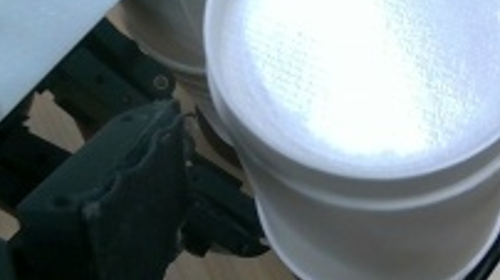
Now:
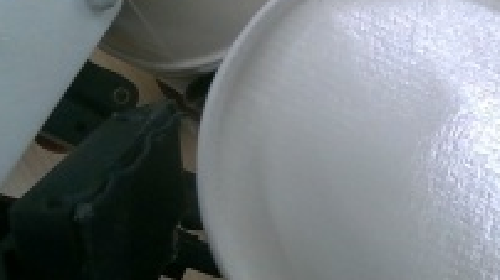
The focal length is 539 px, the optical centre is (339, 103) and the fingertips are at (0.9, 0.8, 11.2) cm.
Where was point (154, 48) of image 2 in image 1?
[192, 45]
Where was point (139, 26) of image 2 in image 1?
[181, 13]
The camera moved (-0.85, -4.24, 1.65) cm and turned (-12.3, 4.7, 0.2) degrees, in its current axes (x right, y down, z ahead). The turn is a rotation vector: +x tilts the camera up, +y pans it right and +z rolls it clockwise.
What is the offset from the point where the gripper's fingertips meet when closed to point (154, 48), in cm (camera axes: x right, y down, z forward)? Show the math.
Same point in image 1: (192, 45)
Lens distortion: small
Corrected for the turn = (192, 45) rotated by (12.3, -4.7, -0.2) degrees = (134, -79)
Disparity in y = -79 - 48 = -127 px
Pixels from centre = -79 - 103 = -182 px
Depth = (focal length × move down - pixels from centre × move ahead) / disparity = (539 × (-4.24) - (-182) × 1.65) / (-127) = (-2285.36 - (-300.3)) / (-127) = -1985.06 / (-127) = 15.6 cm
Right of the camera = (x - centre x) × depth / focal length = (154 - 339) × 15.6 / 539 = -5.4 cm
Down from the camera = (y - centre y) × depth / focal length = (48 - 103) × 15.6 / 539 = -1.6 cm
From the fingertips = (right, down, depth) - fingertips = (-5.4, -1.6, 15.6) - (0.9, 0.8, 11.2) = (-6.3, -2.4, 4.4) cm
Is that point where the fingertips would close? no
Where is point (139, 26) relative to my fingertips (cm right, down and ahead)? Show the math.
Same point in image 1: (181, 13)
Lens distortion: small
Corrected for the turn = (181, 13) rotated by (12.3, -4.7, -0.2) degrees = (119, -116)
Disparity in y = -116 - 26 = -142 px
Pixels from centre = -116 - 103 = -219 px
Depth = (focal length × move down - pixels from centre × move ahead) / disparity = (539 × (-4.24) - (-219) × 1.65) / (-142) = (-2285.36 - (-361.35)) / (-142) = -1924.01 / (-142) = 13.5 cm
Right of the camera = (x - centre x) × depth / focal length = (139 - 339) × 13.5 / 539 = -5.0 cm
Down from the camera = (y - centre y) × depth / focal length = (26 - 103) × 13.5 / 539 = -1.9 cm
From the fingertips = (right, down, depth) - fingertips = (-5.0, -1.9, 13.5) - (0.9, 0.8, 11.2) = (-5.9, -2.7, 2.3) cm
Is that point where the fingertips would close? no
